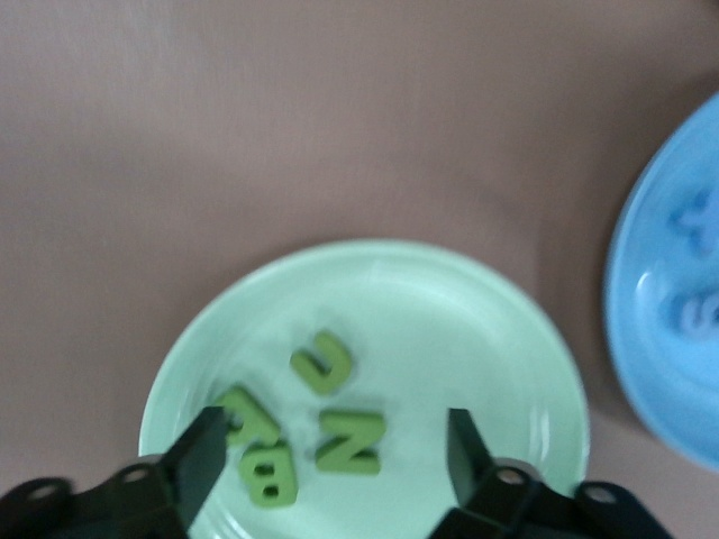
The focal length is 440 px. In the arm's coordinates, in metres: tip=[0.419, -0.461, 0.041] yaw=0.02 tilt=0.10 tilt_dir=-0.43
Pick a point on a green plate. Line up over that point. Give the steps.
Green plate: at (440, 334)
Going straight down, the gripper lands at: (333, 393)
Offset right in the image ≈ 0.052 m
Offset up in the image ≈ 0.028 m
Image right, in the arm's axes = (cos(yaw), sin(yaw)) = (cos(0.02), sin(0.02)) = (1.000, 0.020)
Image up, in the arm's axes = (-sin(yaw), cos(yaw)) = (-0.020, 1.000)
Move = offset right × image right + offset up × image up = 0.052 × (1.000, 0.020) + 0.028 × (-0.020, 1.000) = (0.051, 0.029) m
Goal = tip + move = (0.419, -0.461) + (0.051, 0.029) = (0.470, -0.432) m
Length of the move = √(0.051² + 0.029²) = 0.059 m
Already lined up (within 0.02 m)? 0.059 ≥ 0.02, so no
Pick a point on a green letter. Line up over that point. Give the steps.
Green letter: at (357, 429)
Going straight down, the gripper lands at: (333, 393)
Offset right in the image ≈ 0.011 m
Offset up in the image ≈ -0.014 m
Image right, in the arm's axes = (cos(yaw), sin(yaw)) = (cos(0.02), sin(0.02)) = (1.000, 0.020)
Image up, in the arm's axes = (-sin(yaw), cos(yaw)) = (-0.020, 1.000)
Move = offset right × image right + offset up × image up = 0.011 × (1.000, 0.020) + (-0.014) × (-0.020, 1.000) = (0.011, -0.014) m
Goal = tip + move = (0.419, -0.461) + (0.011, -0.014) = (0.430, -0.475) m
Length of the move = √(0.011² + (-0.014)²) = 0.018 m
Already lined up (within 0.02 m)? 0.018 < 0.02, so yes
